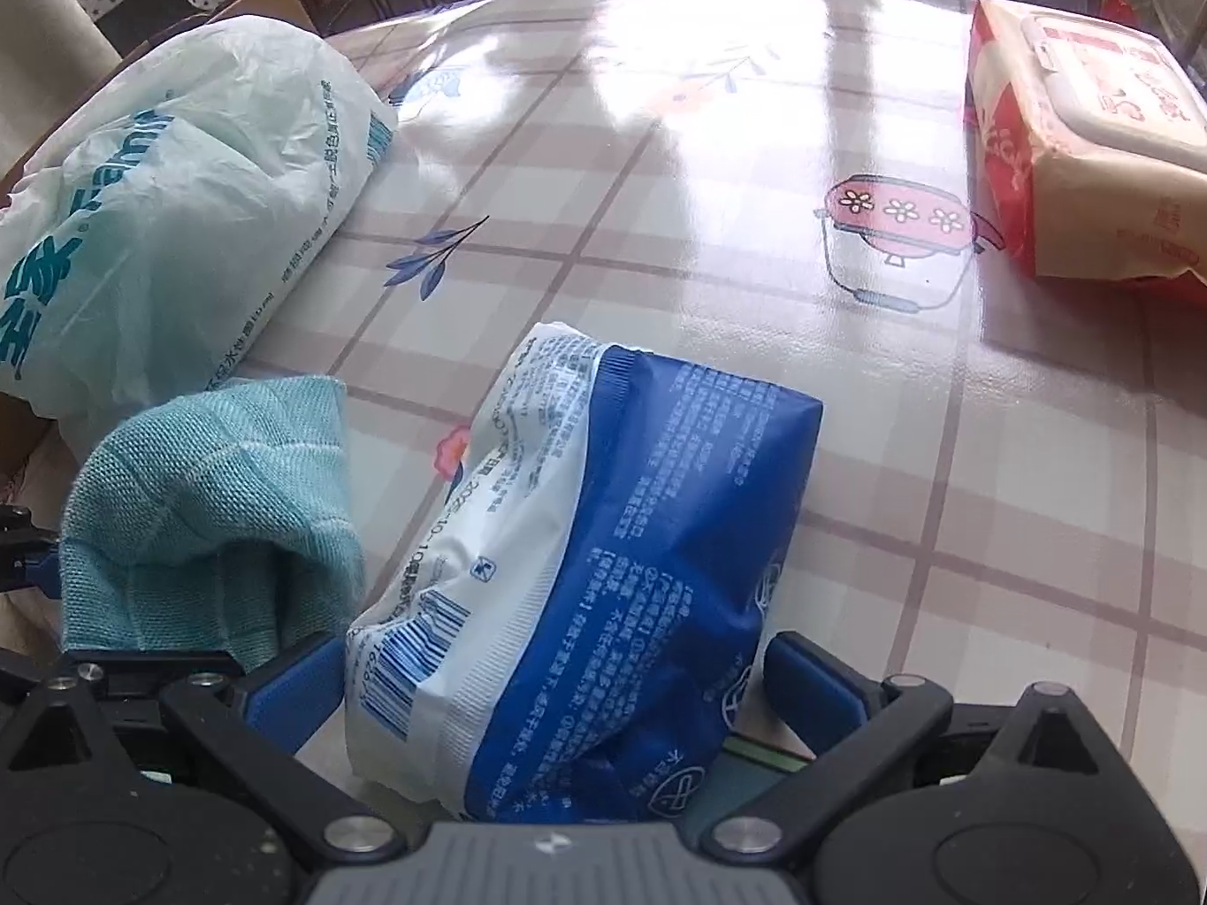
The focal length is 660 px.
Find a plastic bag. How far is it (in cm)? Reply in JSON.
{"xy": [554, 655], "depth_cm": 12.2}
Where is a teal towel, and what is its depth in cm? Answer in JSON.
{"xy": [206, 526], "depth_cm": 17.1}
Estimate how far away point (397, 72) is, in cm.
40.9
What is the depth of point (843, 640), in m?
0.159
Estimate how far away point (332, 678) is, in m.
0.127
